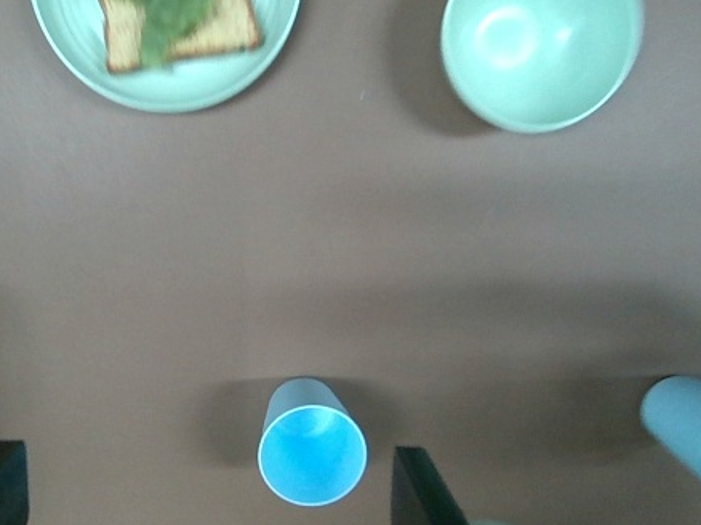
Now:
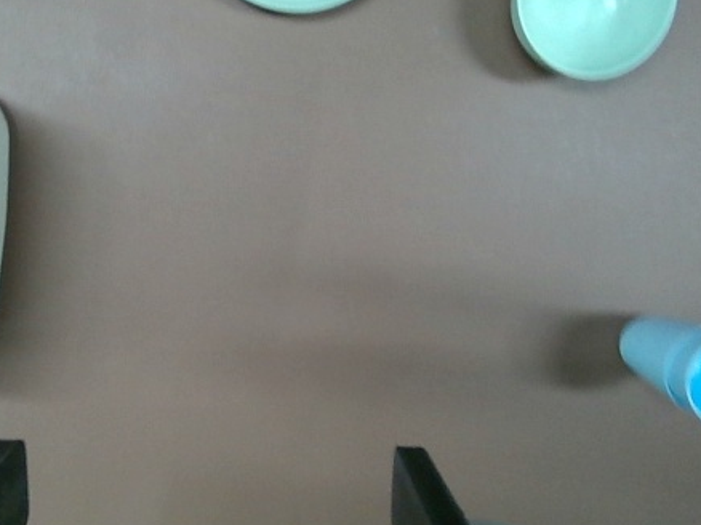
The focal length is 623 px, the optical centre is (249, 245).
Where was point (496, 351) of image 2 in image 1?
[496, 442]
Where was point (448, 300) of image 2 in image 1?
[430, 394]
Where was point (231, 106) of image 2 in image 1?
[141, 222]
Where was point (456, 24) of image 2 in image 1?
[385, 84]
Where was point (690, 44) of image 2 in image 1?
[669, 56]
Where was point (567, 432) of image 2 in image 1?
[594, 518]
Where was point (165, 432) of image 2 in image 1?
out of view
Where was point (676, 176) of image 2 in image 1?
[677, 212]
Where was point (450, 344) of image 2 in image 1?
[440, 443]
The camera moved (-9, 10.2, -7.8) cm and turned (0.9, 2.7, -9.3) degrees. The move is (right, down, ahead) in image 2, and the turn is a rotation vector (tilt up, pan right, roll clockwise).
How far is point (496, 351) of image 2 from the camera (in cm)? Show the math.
Match in image 1: (496, 442)
Lens distortion: small
Without the rotation = (496, 442) rotated by (-0.9, -2.7, 9.3) degrees = (429, 484)
Parallax in y = 484 - 351 = 133 px
Pixels from centre = 484 - 245 = 239 px
Depth = (focal length * move down - pixels from centre * move ahead) / parallax = (623 * 10.2 - 239 * (-7.8)) / 133 = (6354.6 - (-1864.2)) / 133 = 8218.8 / 133 = 61.8 cm
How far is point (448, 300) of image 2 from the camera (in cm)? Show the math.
Match in image 1: (430, 394)
Lens distortion: small
Without the rotation = (430, 394) rotated by (-0.9, -2.7, 9.3) degrees = (372, 427)
Parallax in y = 427 - 300 = 127 px
Pixels from centre = 427 - 245 = 182 px
Depth = (focal length * move down - pixels from centre * move ahead) / parallax = (623 * 10.2 - 182 * (-7.8)) / 127 = (6354.6 - (-1419.6)) / 127 = 7774.2 / 127 = 61.2 cm
